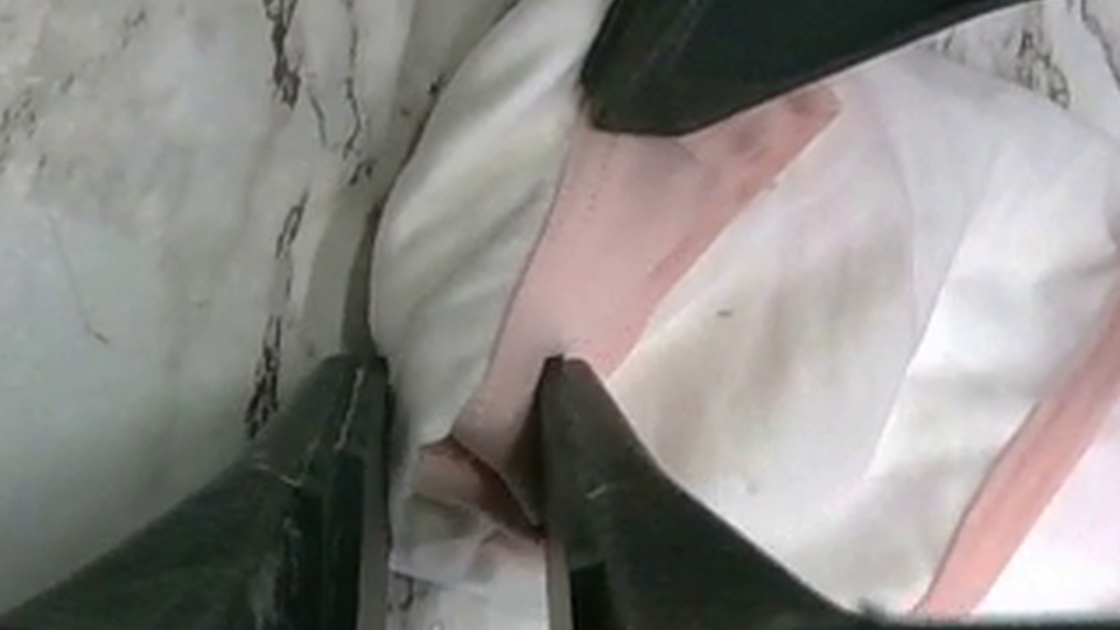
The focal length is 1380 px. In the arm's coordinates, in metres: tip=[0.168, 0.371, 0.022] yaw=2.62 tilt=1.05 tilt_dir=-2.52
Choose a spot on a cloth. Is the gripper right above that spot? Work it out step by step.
Cloth: pixel (985, 376)
Spot straight below the gripper: (464, 392)
Offset right in the image ~ 0.092 m
Offset up in the image ~ -0.004 m
Image right, in the arm's axes = (cos(yaw), sin(yaw)) = (cos(2.62), sin(2.62)) = (-0.867, 0.498)
Image up, in the arm's axes = (-sin(yaw), cos(yaw)) = (-0.498, -0.867)
Move = offset right * image right + offset up * image up = 0.092 * (-0.867, 0.498) + (-0.004) * (-0.498, -0.867) = (-0.078, 0.049) m
Target = tip + move = (0.168, 0.371) + (-0.078, 0.049) = (0.090, 0.420) m
Distance to move = sqrt((-0.078)**2 + 0.049**2) = 0.092 m
Lined up (within 0.02 m)? 0.092 >= 0.02, so no
